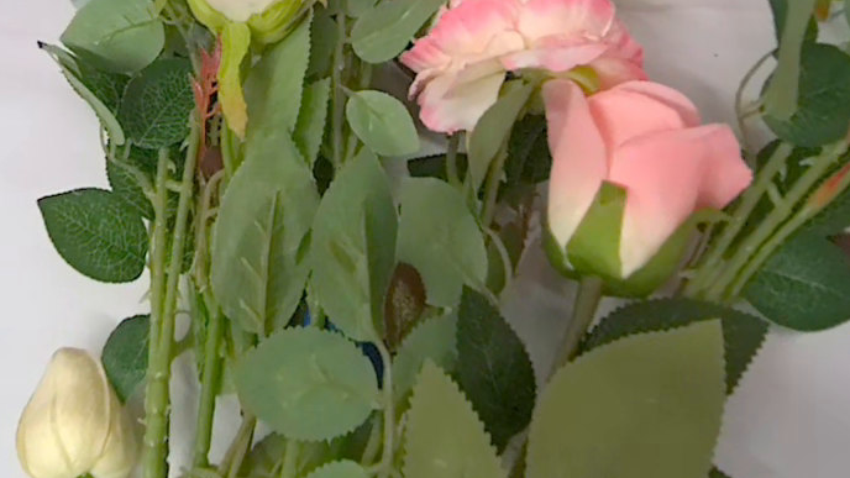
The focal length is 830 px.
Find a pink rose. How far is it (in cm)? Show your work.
Position in the image: (520, 20)
Opposite edges: (411, 70), (615, 10)
Size in the image = sqrt((615 - 411)**2 + (70 - 10)**2) = 213 px
True size ~ 6.6 cm
Distance = focal length * true size / size in the image = 830 * 6.6 / 213 = 25.7 cm
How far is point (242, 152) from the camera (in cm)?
28.5
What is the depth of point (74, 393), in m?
0.261
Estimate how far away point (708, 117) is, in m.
0.306
